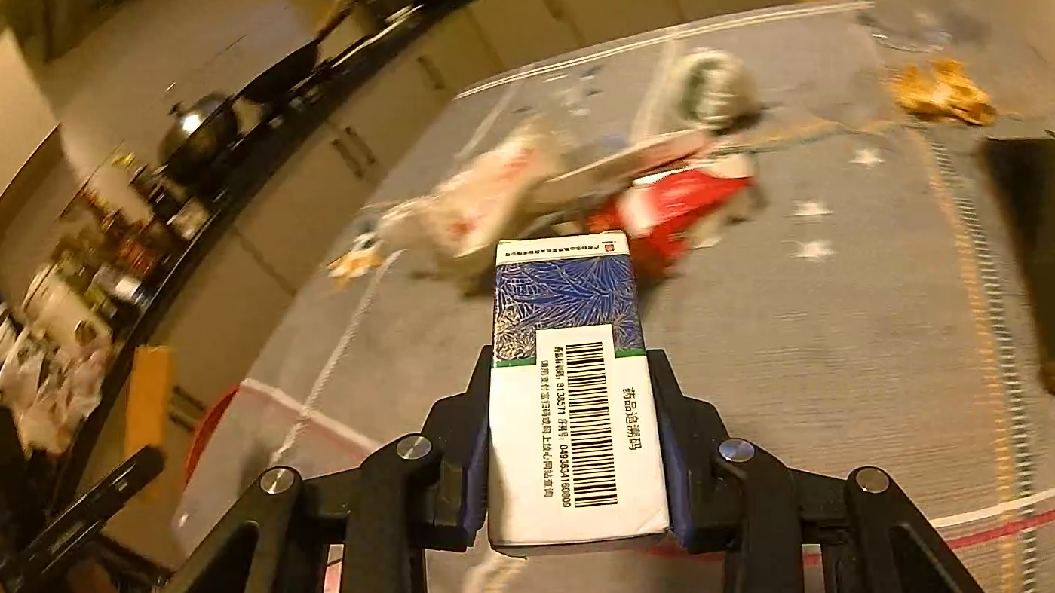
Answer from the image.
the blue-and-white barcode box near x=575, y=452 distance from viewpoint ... 8 centimeters
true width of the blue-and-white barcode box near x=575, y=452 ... 3 centimeters
